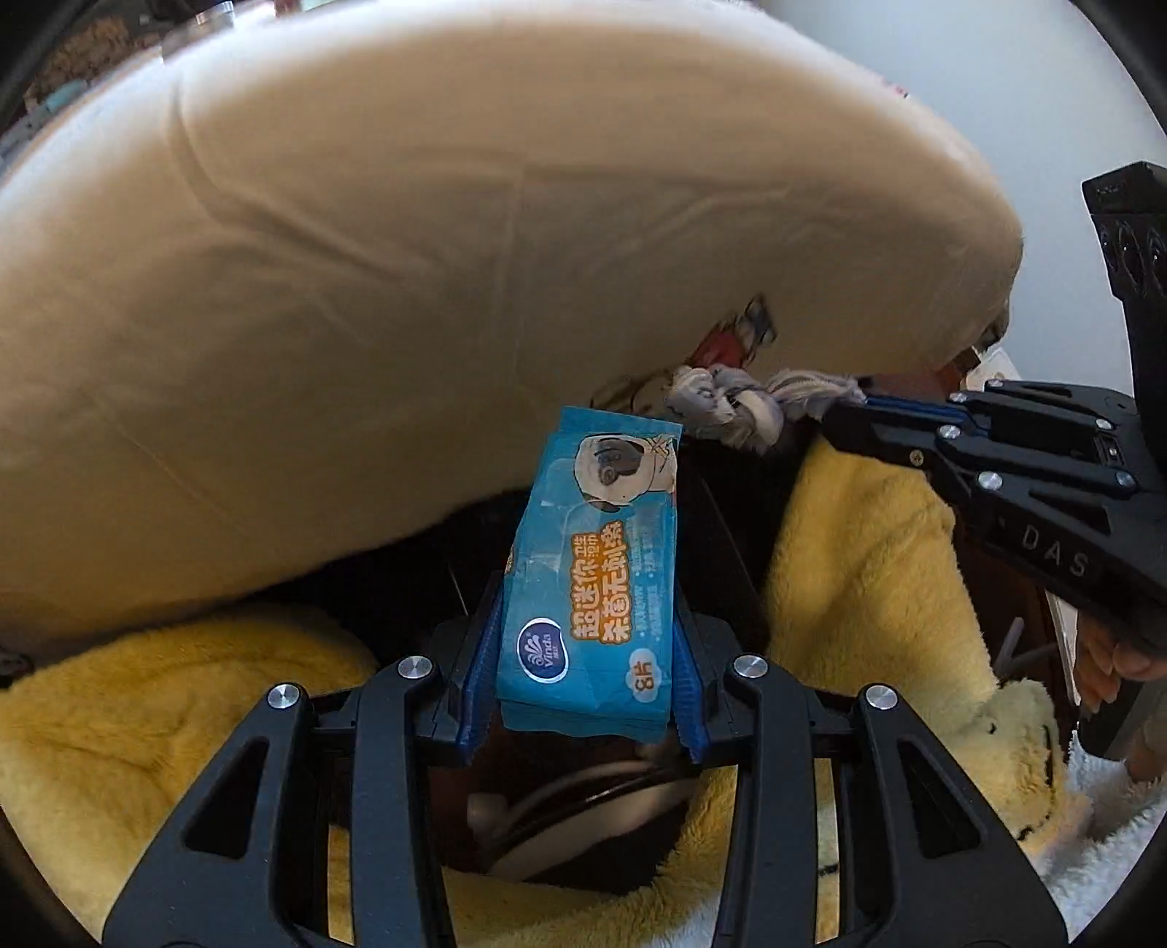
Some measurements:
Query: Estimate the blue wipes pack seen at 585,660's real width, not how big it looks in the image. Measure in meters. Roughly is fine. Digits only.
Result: 0.04
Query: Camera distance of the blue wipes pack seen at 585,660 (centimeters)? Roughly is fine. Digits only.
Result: 9
